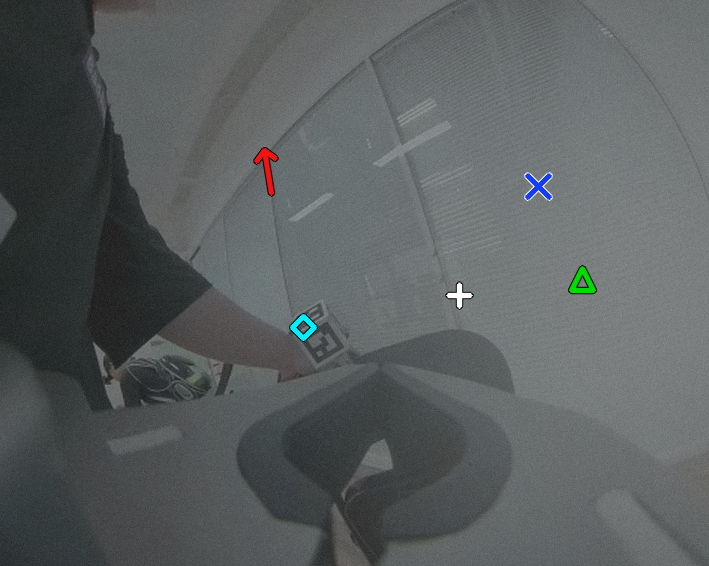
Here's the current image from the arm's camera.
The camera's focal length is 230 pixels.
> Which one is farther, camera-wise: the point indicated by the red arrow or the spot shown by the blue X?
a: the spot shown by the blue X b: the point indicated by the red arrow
b: the point indicated by the red arrow
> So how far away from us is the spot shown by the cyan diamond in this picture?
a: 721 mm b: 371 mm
b: 371 mm
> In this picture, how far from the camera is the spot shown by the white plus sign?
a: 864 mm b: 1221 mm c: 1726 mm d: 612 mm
a: 864 mm
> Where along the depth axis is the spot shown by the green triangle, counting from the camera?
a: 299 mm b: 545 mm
b: 545 mm
